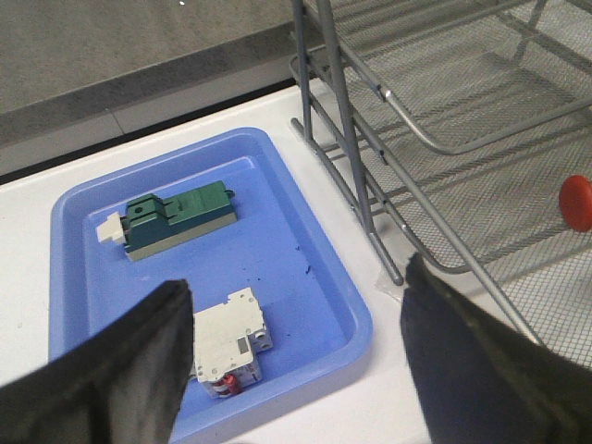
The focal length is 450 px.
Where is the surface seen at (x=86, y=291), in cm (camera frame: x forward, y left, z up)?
(46.6, 21.4, -9.2)

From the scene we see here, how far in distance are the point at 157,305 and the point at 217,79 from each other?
22.50 inches

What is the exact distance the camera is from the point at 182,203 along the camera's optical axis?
1.586 ft

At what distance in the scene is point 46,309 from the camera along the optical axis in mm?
463

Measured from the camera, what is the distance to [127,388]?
7.8 cm

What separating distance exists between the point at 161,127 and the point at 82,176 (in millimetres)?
126

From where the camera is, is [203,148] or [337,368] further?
[203,148]

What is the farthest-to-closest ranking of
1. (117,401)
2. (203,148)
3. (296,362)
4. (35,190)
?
(35,190)
(203,148)
(296,362)
(117,401)

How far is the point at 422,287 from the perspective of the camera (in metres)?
0.106

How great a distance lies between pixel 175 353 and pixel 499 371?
6.5 cm

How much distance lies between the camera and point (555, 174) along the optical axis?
0.460 m

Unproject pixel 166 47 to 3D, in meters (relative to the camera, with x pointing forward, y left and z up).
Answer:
(0.610, 0.173, 0.206)

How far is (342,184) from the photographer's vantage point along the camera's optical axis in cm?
48.6

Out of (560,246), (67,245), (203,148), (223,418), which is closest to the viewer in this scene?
(223,418)

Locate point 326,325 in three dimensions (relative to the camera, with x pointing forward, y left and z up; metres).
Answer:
(0.396, -0.026, -0.108)

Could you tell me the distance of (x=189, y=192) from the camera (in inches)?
19.49

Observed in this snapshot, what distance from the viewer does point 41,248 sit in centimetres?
52.3

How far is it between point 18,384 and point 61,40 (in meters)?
0.730

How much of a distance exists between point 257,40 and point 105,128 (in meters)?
0.239

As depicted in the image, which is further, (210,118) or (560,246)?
(210,118)

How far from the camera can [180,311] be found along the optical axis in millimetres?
103

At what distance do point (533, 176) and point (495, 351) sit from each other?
1.446ft

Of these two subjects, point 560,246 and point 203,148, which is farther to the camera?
point 203,148
